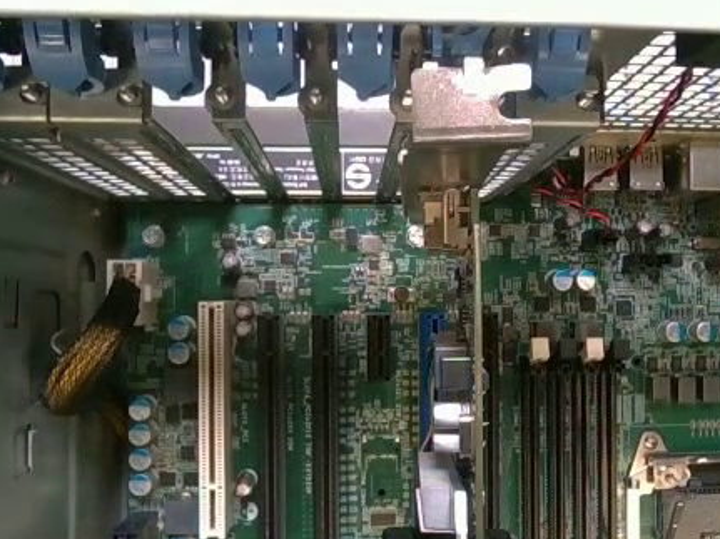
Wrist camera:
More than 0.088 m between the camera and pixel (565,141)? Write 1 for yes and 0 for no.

1

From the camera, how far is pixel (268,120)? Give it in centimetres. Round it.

16 cm

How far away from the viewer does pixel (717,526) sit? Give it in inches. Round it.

10 in

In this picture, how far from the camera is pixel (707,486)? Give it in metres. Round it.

0.25 m

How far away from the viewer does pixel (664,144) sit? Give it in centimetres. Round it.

23 cm

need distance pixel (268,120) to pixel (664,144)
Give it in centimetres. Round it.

15 cm

